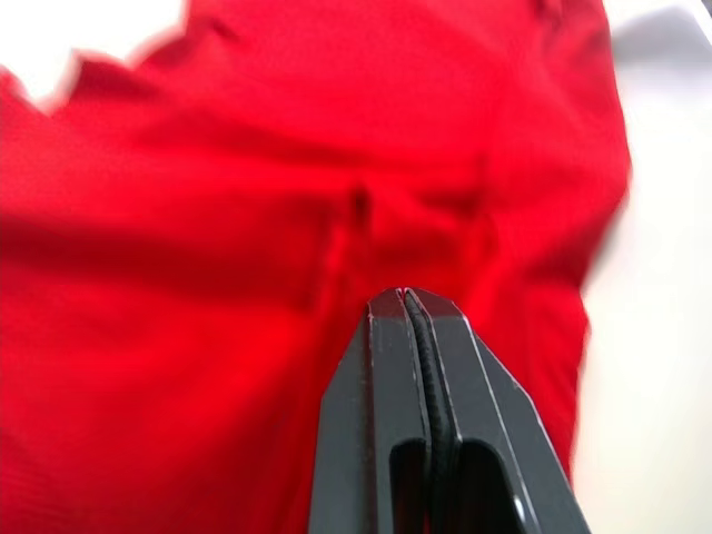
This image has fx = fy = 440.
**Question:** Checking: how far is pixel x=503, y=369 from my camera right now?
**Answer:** 6.5cm.

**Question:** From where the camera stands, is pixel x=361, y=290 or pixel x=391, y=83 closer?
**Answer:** Pixel x=361, y=290.

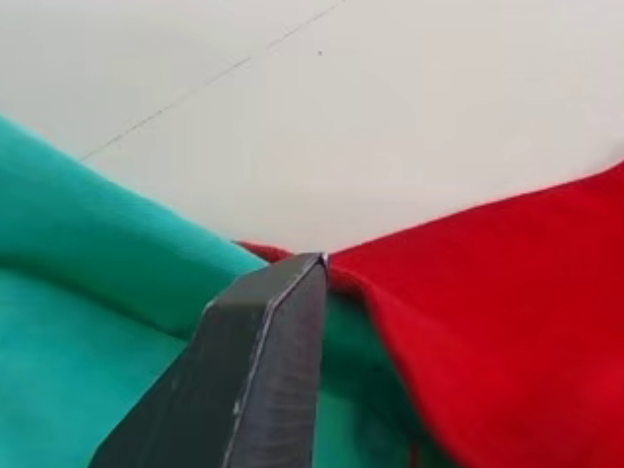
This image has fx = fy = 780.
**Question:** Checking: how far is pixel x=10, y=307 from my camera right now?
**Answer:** 14.0cm.

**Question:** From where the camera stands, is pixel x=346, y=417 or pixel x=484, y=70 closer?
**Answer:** Pixel x=346, y=417.

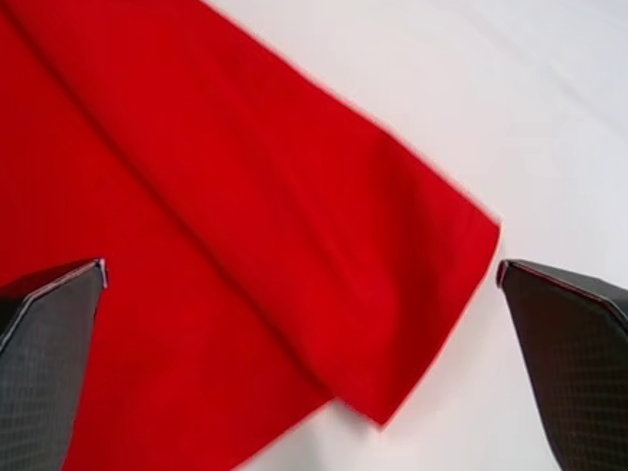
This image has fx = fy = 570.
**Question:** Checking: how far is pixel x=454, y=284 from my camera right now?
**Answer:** 18.7cm.

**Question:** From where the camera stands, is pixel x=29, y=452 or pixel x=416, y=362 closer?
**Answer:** Pixel x=29, y=452.

